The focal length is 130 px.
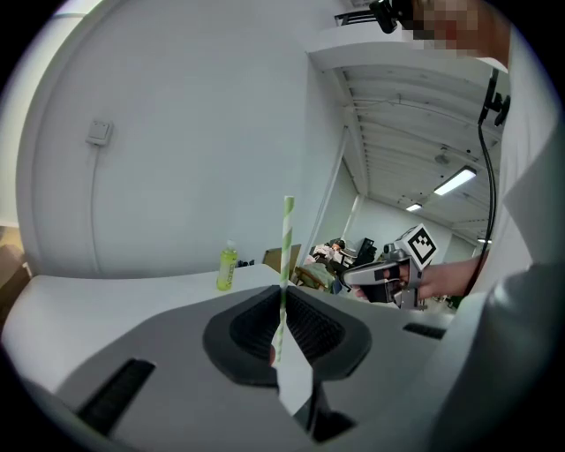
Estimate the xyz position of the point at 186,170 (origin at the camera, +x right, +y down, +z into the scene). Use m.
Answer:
(-0.385, -0.216, 0.442)

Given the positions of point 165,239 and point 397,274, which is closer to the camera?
point 397,274

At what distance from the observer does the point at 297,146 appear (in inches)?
36.12

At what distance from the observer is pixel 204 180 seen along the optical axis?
20.33 inches

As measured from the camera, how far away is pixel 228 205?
0.66 m

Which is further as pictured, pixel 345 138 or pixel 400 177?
pixel 400 177

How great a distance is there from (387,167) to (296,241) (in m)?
2.75

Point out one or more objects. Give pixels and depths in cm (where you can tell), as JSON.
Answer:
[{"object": "bottle", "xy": [228, 267], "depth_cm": 45.3}, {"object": "green-and-white striped straw", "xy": [286, 255]}]

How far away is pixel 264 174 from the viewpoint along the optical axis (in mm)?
774

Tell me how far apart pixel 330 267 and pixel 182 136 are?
2.80 m

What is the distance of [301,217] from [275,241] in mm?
399

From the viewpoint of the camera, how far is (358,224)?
4.85m

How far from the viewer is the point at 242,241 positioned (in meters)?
0.82

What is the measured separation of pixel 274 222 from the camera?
1.03 meters

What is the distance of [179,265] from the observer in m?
0.53

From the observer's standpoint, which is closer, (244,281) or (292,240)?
(244,281)

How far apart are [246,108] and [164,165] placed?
0.46 m

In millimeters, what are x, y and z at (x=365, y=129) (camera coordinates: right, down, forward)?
(1259, -1464, 1590)
